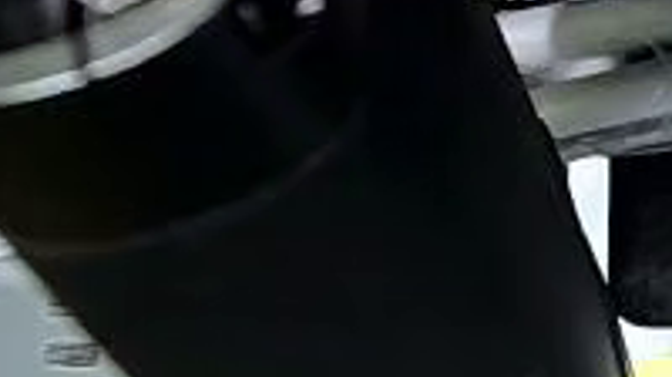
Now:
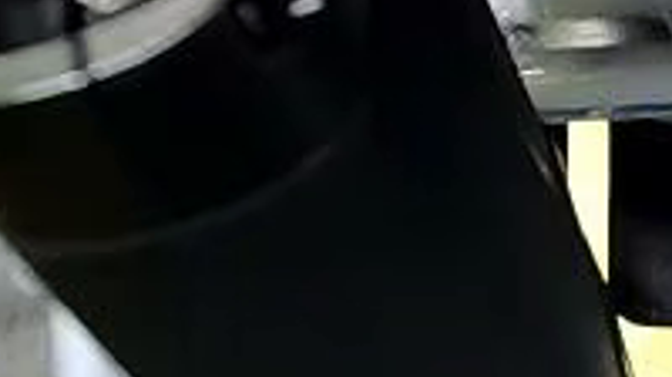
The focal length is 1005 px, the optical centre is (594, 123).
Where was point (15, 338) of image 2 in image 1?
hidden
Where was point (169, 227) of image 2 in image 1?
on the gripper
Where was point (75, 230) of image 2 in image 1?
on the gripper
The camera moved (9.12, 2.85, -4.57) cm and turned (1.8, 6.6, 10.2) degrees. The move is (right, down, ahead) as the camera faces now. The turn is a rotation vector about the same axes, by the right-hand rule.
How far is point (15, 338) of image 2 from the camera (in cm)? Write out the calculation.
Same point in image 1: hidden, so can't triangulate
Depth by eye: about 70.4 cm
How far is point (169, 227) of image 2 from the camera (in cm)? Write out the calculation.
Same point in image 1: it moves with the camera, so can't triangulate
Depth by eye: about 6.4 cm
